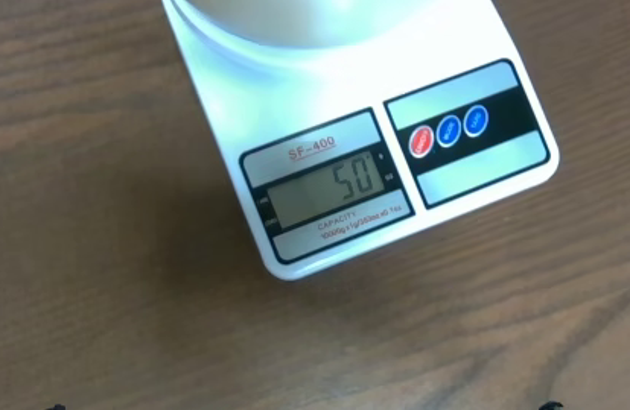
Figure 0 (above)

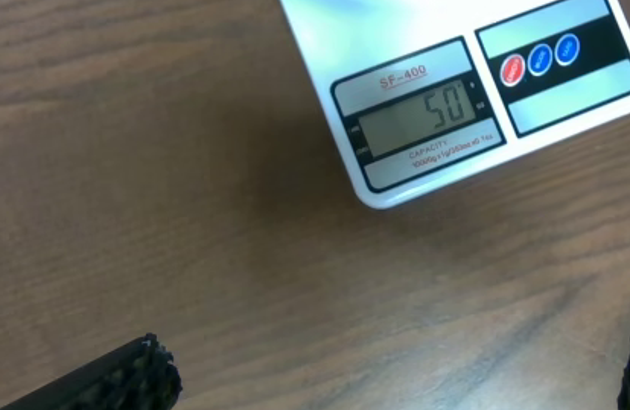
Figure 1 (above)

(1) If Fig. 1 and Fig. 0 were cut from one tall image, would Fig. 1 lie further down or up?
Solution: down
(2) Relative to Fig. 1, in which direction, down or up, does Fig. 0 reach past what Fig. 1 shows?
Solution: up
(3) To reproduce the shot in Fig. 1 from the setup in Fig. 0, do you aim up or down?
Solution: down
